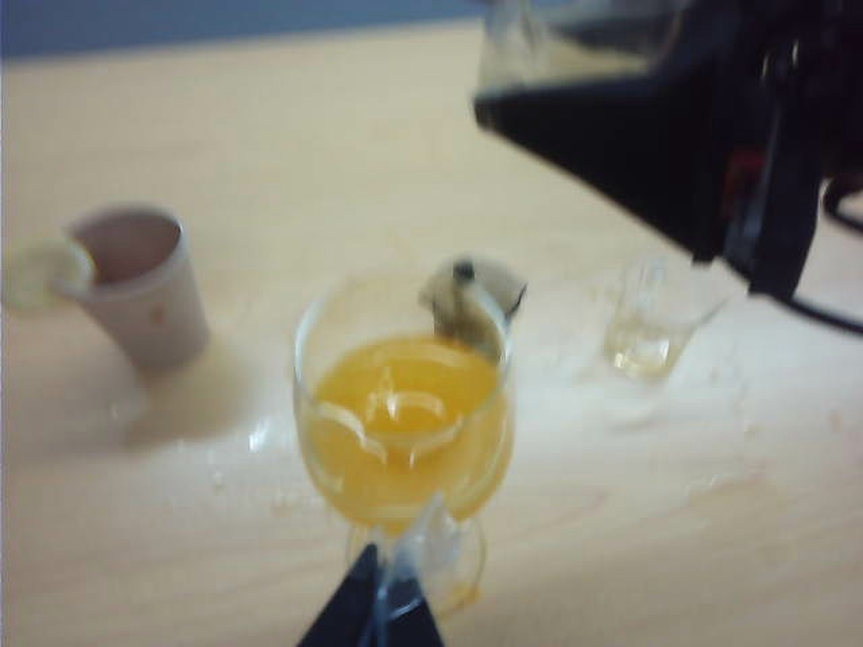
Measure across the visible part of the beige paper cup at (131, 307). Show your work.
Physical span ≈ 10.4 cm
Edges: (107, 207), (146, 368)
Span in the image = sqrt((146 - 107)^2 + (368 - 207)^2) = 166 px
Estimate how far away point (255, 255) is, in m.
0.476
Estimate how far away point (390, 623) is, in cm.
8.0
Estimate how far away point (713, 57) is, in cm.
14.0
